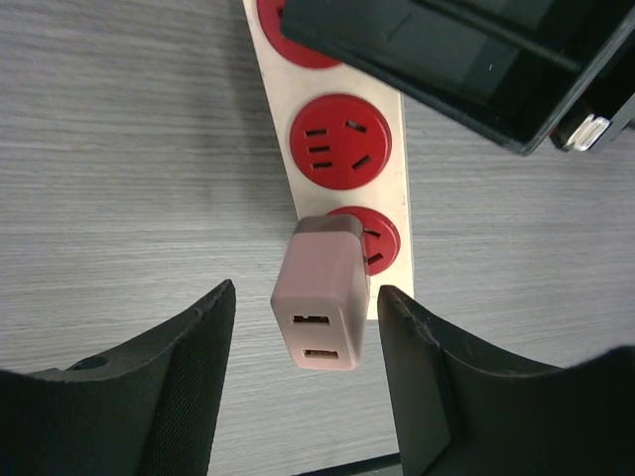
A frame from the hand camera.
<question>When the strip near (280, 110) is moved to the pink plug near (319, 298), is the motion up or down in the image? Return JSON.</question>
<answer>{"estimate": "down"}</answer>
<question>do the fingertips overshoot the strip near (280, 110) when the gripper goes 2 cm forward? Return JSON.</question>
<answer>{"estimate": false}</answer>
